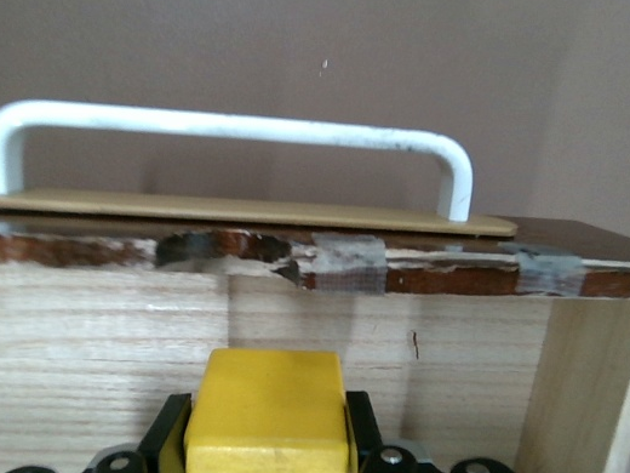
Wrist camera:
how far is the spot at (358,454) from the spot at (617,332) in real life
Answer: 0.125 meters.
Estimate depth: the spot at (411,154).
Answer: 0.314 meters.
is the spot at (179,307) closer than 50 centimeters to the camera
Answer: Yes.
